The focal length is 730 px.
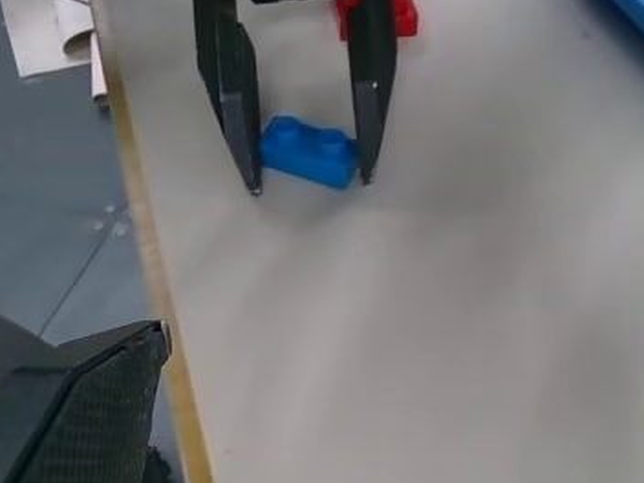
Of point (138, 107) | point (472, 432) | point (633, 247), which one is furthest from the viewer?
point (138, 107)

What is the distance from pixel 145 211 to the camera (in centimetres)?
23.5

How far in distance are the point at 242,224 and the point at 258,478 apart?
0.08 metres

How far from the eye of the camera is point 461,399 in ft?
0.61

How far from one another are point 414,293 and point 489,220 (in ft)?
0.12

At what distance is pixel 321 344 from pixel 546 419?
0.207 ft

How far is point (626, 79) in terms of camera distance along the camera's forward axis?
27.0 cm

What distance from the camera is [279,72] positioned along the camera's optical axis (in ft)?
0.91

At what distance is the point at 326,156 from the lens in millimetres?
235

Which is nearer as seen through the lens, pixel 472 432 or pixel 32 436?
pixel 32 436

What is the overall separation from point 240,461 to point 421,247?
84 millimetres

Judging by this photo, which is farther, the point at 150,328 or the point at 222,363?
the point at 222,363

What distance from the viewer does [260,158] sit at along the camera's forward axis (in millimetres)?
242

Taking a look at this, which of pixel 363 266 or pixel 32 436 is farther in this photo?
pixel 363 266

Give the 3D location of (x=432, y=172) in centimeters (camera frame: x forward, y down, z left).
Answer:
(24.2, -2.3, -3.7)

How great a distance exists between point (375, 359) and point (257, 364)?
0.03 meters

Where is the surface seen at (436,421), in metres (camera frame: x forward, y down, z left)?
(0.182, 0.046, -0.029)

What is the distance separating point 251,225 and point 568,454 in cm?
11.5

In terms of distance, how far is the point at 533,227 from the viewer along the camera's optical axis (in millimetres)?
224

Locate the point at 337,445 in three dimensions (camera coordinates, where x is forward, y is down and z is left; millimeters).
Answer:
(180, 51, -4)

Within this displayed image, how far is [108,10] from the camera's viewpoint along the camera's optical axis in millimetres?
308

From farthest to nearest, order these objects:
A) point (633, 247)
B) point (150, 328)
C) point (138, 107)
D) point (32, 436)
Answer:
point (138, 107) → point (633, 247) → point (150, 328) → point (32, 436)

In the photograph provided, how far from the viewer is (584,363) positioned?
19.1 cm
